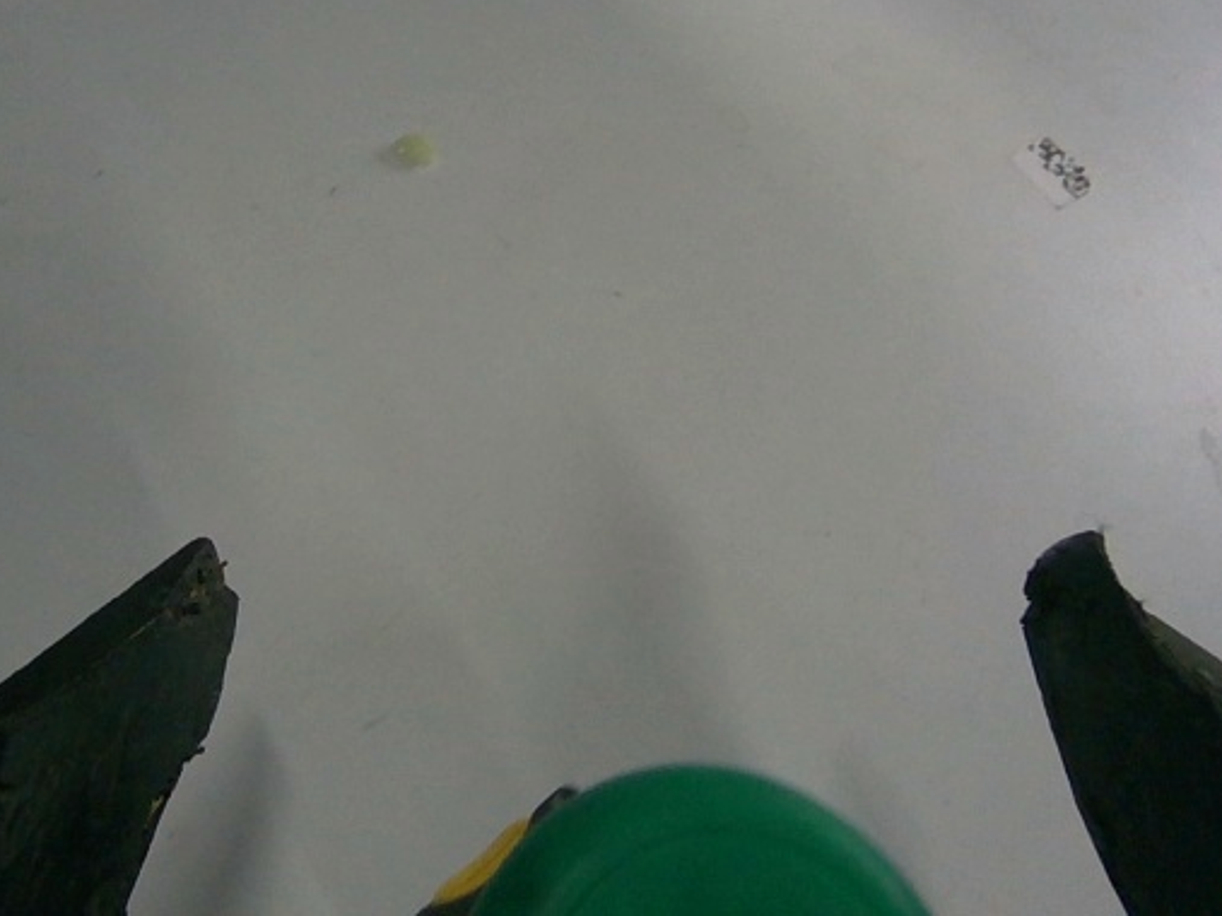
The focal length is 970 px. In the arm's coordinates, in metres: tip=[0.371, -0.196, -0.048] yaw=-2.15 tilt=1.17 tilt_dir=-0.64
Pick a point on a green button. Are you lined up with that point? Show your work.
Green button: pixel (719, 847)
Where the gripper would land if it went straight down: (546, 736)
Error right in the picture ≈ 0.003 m
Error up in the picture ≈ -0.028 m
Picture right, in the arm's axes = (cos(yaw), sin(yaw)) = (cos(-2.15), sin(-2.15)) = (-0.547, -0.837)
Picture up, in the arm's axes = (-sin(yaw), cos(yaw)) = (0.837, -0.547)
Move = error right × picture right + error up × picture up = 0.003 × (-0.547, -0.837) + (-0.028) × (0.837, -0.547) = (-0.025, 0.013) m
New position = tip + move = (0.371, -0.196) + (-0.025, 0.013) = (0.346, -0.183) m
Distance to move = √((-0.025)² + 0.013²) = 0.028 m
Lined up (within 0.02 m)? 0.028 ≥ 0.02, so no
